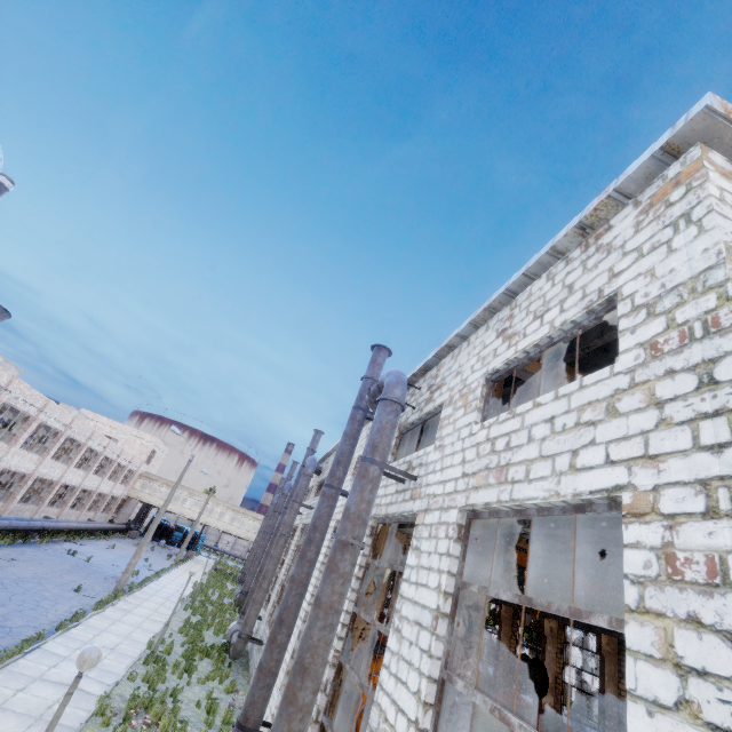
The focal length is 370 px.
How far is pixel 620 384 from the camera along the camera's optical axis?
388 cm

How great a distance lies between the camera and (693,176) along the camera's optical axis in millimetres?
4145

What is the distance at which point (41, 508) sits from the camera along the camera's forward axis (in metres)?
30.6

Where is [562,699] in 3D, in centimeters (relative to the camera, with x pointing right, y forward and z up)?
(1173, 2189, -1994)

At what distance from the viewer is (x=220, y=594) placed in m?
32.0

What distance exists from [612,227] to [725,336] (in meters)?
2.78

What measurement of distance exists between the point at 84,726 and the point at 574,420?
14.1m

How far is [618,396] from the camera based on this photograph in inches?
152

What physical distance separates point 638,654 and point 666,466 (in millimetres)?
1434

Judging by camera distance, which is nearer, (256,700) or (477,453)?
(477,453)

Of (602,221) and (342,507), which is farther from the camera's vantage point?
(342,507)

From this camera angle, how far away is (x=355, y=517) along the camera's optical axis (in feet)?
24.4

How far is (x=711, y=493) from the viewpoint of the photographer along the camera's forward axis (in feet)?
8.79

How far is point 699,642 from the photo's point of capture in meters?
2.39

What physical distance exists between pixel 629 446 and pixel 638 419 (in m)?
0.28

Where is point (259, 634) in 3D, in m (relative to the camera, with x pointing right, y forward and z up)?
(-5.74, 19.64, -14.39)

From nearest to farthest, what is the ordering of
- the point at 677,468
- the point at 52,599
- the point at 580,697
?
the point at 677,468, the point at 52,599, the point at 580,697

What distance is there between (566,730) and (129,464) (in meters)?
48.0

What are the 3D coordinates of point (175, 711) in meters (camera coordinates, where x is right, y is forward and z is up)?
(-6.02, 11.56, -10.93)

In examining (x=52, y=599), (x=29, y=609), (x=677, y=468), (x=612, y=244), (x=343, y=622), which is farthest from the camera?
(x=52, y=599)

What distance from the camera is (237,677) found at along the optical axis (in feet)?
53.8

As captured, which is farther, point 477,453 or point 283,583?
point 283,583

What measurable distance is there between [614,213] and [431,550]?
592 cm
